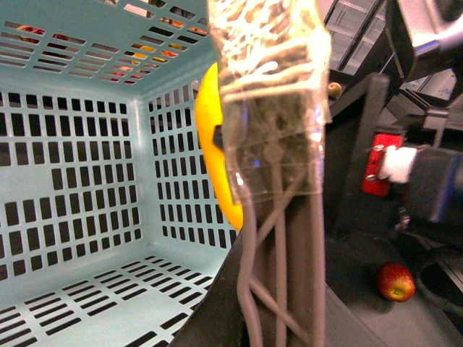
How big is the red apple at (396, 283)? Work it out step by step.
Real size ≈ 8.3 cm
Opposite edges: (396, 263), (396, 301)
Apparent size = 301 − 263 = 38 px
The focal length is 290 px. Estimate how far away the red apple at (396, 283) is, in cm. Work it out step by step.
Depth = focal length × real size ÷ apparent size = 290 × 8.3 ÷ 38 = 63.3 cm
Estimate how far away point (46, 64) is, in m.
0.252
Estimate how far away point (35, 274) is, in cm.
27.3
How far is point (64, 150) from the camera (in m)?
0.295
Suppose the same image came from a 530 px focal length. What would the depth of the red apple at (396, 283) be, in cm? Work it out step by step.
Depth = focal length × real size ÷ apparent size = 530 × 8.3 ÷ 38 = 115.8 cm
